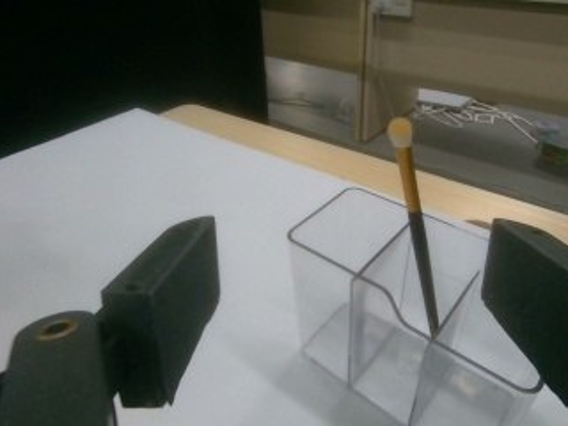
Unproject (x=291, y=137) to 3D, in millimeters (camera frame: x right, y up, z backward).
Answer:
(13, 109, -559)

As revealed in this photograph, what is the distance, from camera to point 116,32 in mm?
959

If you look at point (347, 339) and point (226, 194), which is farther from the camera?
point (226, 194)

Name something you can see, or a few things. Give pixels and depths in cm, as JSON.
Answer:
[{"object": "organiser", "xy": [332, 267], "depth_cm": 18.4}]

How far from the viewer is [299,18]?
5.519 feet

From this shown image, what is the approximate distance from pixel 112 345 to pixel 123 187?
0.41 meters

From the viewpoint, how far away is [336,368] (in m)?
0.24

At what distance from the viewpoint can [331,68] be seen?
1721mm

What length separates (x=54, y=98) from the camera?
0.89 metres

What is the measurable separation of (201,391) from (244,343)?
0.04m

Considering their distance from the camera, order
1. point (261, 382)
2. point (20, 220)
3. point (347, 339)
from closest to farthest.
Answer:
point (347, 339) < point (261, 382) < point (20, 220)

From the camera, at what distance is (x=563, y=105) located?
121.0cm

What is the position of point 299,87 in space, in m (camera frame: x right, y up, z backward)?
(0.099, 0.781, -2.406)

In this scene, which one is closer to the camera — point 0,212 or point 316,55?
point 0,212

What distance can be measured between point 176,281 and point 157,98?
1139 millimetres

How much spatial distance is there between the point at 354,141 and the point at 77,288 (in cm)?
167.3

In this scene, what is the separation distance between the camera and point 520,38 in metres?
1.19

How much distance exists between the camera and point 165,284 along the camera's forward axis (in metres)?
0.07
